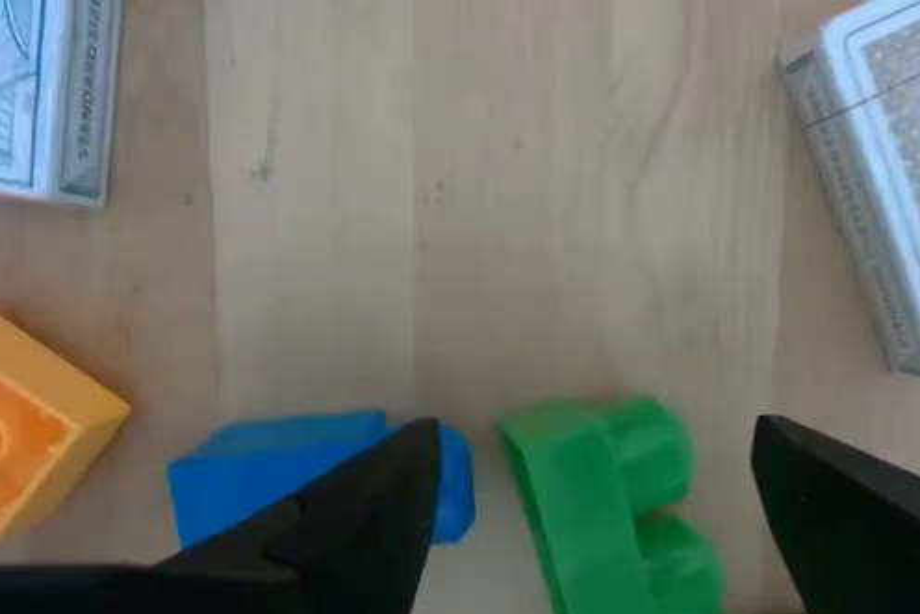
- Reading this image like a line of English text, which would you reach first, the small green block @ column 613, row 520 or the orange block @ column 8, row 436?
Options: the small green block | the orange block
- the orange block
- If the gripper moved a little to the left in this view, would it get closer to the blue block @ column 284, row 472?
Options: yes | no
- yes
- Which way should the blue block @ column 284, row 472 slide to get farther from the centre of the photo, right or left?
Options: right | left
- left
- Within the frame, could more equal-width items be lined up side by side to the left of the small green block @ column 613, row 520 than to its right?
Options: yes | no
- yes
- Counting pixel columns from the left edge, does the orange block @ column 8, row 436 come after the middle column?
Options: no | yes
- no
